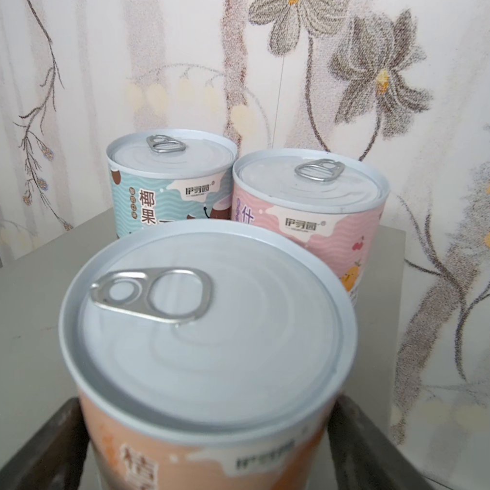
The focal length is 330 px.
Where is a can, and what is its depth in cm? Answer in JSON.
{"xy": [209, 319], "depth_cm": 8.4}
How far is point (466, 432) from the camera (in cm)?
40.9
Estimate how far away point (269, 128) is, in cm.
37.3
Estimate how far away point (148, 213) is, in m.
0.17
